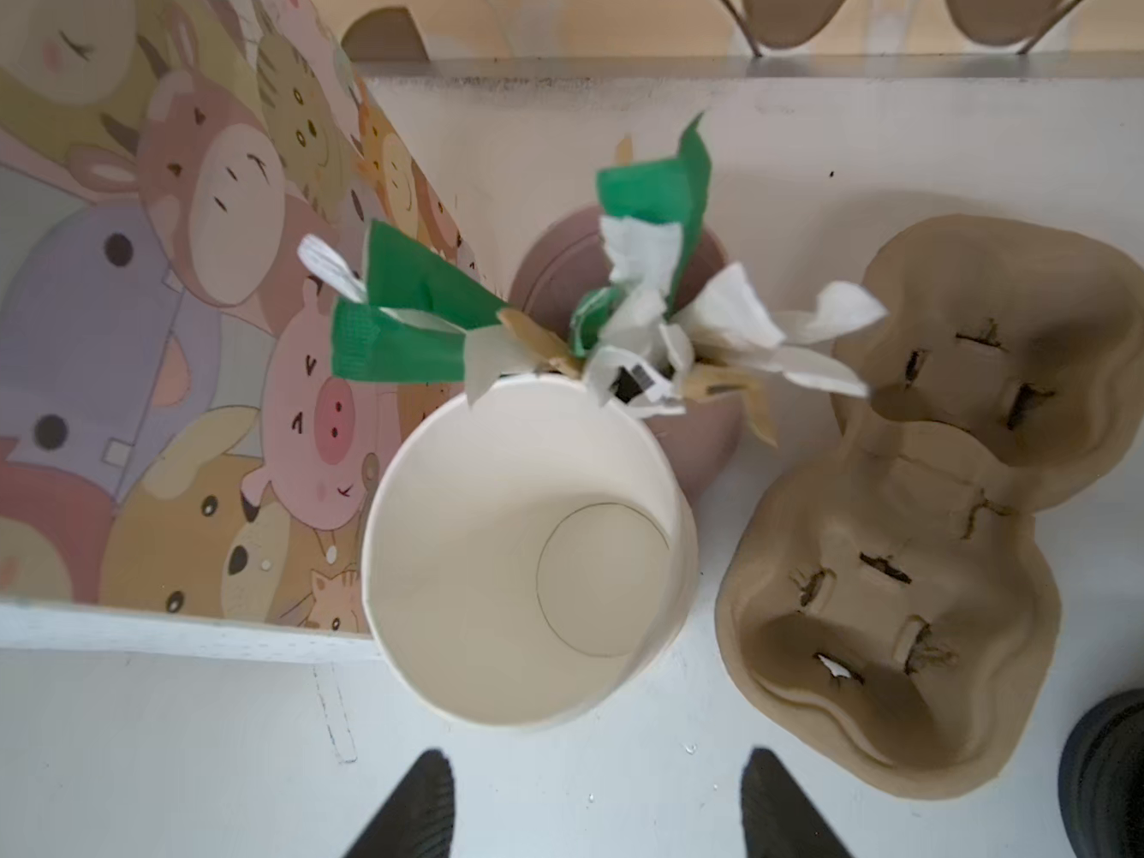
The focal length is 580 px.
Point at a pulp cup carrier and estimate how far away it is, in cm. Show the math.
Location: (937, 504)
Edges: (832, 760), (1044, 226)
Size in pixels = √((1044 − 832)² + (760 − 226)²) = 575 px
True size ≈ 21.5 cm
Distance = focal length × true size ÷ size in pixels = 580 × 21.5 ÷ 575 = 21.7 cm
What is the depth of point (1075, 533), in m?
0.260
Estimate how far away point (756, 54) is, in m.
0.405
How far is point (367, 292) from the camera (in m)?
0.107
